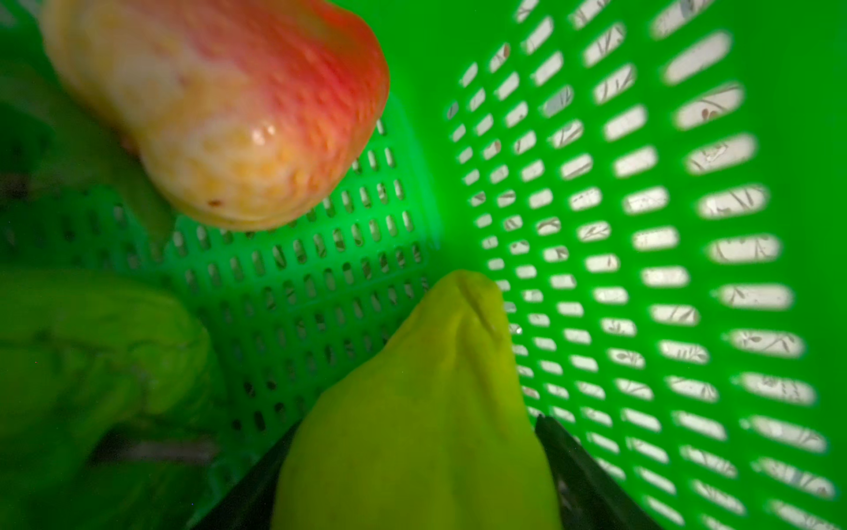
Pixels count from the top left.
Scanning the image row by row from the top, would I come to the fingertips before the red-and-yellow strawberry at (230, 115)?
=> no
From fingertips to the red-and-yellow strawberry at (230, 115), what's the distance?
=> approx. 9.3 cm
